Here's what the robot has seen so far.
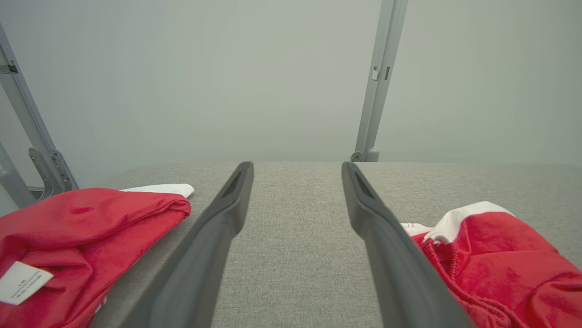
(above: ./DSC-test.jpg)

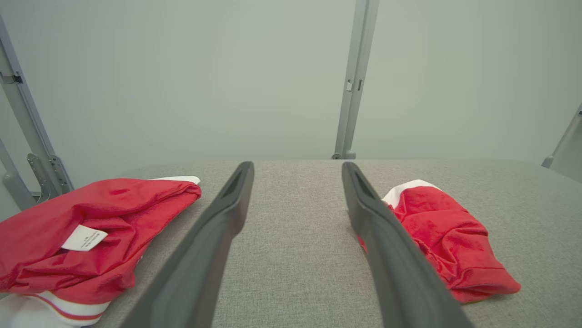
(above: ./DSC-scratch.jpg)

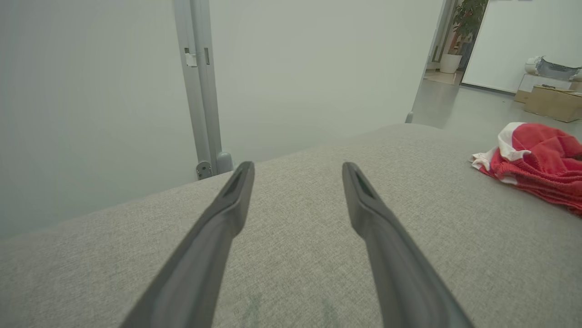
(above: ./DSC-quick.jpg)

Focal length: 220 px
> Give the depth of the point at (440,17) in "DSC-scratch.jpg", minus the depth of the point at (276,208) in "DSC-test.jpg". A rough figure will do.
14 inches
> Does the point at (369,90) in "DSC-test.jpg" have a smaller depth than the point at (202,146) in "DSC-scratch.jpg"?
yes
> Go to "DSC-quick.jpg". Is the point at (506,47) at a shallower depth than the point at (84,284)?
no
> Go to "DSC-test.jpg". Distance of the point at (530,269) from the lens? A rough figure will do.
around 7 inches
